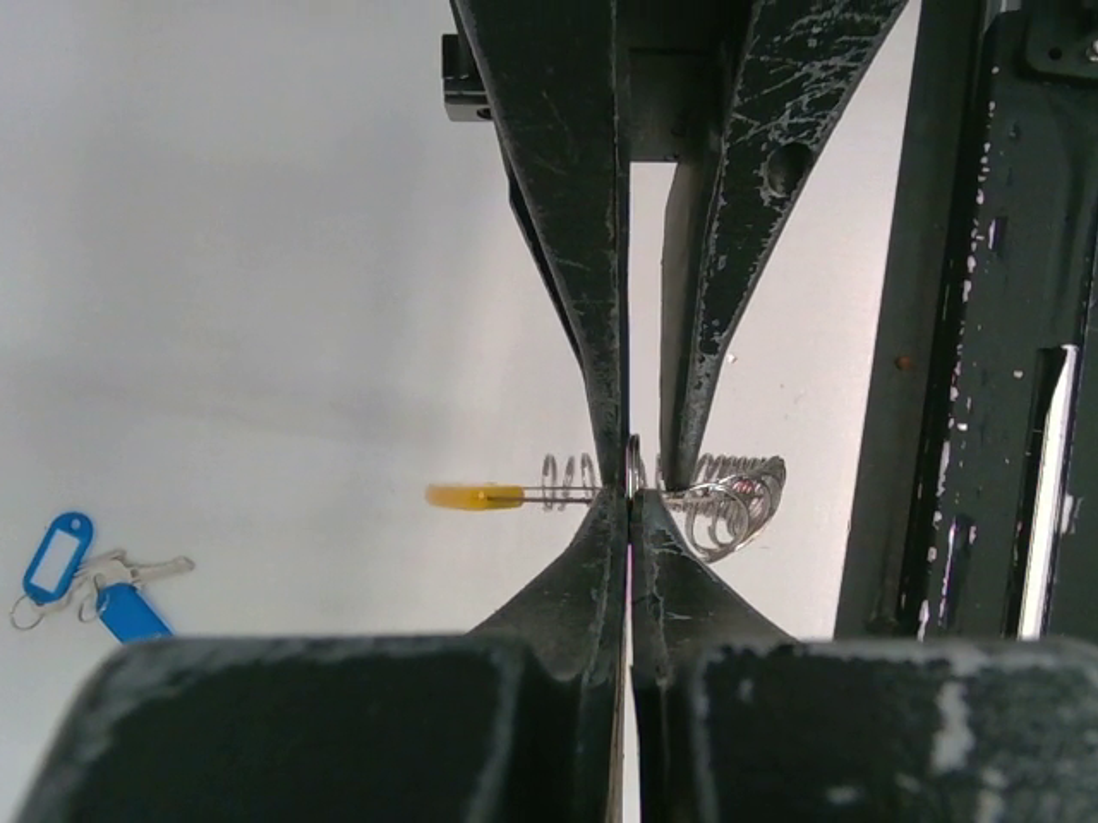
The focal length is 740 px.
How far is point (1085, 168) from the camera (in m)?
0.37
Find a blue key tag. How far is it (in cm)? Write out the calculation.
Pixel: (66, 540)
Edges: (36, 602), (81, 513)
Size in the image = sqrt((81 - 36)^2 + (602 - 513)^2) = 100 px
Real size ≈ 5.0 cm
Depth = focal length * real size / size in the image = 740 * 5.0 / 100 = 37.0 cm
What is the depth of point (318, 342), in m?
0.38
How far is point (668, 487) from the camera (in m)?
0.17
